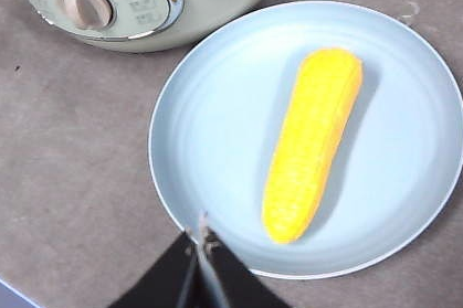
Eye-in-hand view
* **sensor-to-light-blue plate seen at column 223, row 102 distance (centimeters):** 37
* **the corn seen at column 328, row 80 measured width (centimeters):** 3
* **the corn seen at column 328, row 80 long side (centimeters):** 13
